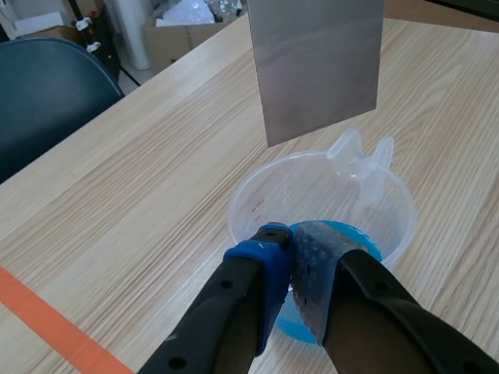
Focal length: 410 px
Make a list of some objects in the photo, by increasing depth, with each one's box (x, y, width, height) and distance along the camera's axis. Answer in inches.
1. clear plastic measuring cup: [227, 129, 190, 213], 9.6 in
2. cardboard box: [23, 26, 60, 20], 68.0 in
3. cardboard box: [143, 16, 90, 58], 76.9 in

